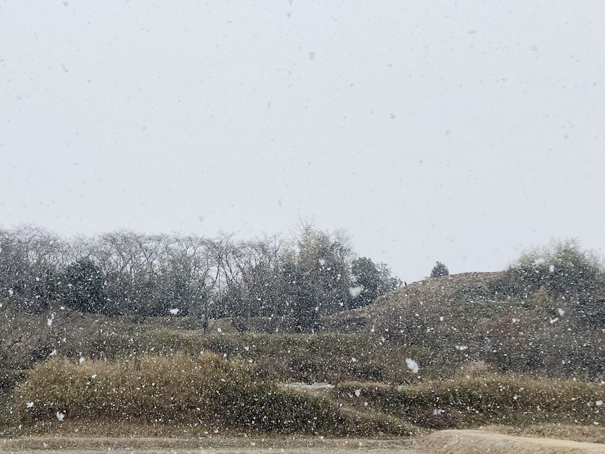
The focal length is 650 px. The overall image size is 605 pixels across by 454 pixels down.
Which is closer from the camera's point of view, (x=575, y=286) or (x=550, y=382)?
(x=550, y=382)

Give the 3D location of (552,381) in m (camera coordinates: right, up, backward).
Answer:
(13.57, -8.37, -38.63)

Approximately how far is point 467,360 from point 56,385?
2679 cm

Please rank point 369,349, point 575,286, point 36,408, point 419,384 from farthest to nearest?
point 575,286 → point 369,349 → point 419,384 → point 36,408

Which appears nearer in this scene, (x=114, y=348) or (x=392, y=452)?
(x=392, y=452)

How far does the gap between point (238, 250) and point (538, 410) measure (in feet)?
114

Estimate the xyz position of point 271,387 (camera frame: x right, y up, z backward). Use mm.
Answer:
(-1721, -8385, -35492)

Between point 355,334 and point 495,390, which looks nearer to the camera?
point 495,390

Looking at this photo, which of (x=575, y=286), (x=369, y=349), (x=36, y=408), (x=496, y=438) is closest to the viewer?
(x=496, y=438)

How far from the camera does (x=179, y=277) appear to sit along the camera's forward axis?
198 feet

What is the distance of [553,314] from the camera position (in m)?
54.1

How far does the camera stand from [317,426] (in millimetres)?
34344

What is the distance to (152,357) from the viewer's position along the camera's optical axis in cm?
3677

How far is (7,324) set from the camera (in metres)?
47.1

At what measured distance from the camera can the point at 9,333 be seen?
45548 millimetres

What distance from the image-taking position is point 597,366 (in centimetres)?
4554

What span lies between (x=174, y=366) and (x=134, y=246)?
29730 millimetres

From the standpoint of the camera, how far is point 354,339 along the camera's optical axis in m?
48.7

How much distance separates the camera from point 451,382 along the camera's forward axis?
38292 millimetres

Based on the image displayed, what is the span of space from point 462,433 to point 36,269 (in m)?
40.5

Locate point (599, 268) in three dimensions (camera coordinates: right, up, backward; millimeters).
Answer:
(25706, -3396, -60680)

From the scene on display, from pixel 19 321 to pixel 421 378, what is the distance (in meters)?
29.1

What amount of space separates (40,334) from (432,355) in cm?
2749
